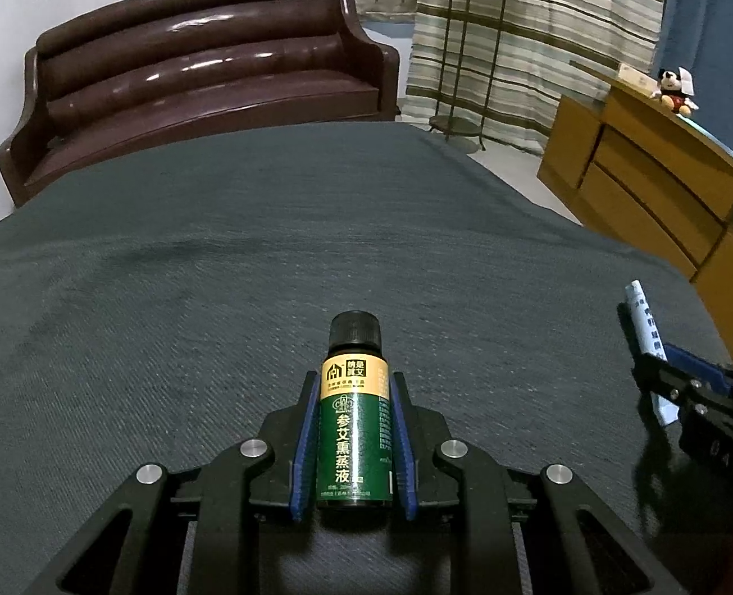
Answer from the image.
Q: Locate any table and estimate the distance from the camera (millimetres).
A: 244,273, 185 millimeters
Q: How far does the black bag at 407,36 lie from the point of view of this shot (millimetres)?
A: I can't answer that: there isn't a black bag in the photo.
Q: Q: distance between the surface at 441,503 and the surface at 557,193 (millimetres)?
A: approx 1775 millimeters
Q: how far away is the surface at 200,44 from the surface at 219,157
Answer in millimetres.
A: About 1684 millimeters.
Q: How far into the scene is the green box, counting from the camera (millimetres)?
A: There isn't a green box in this view.
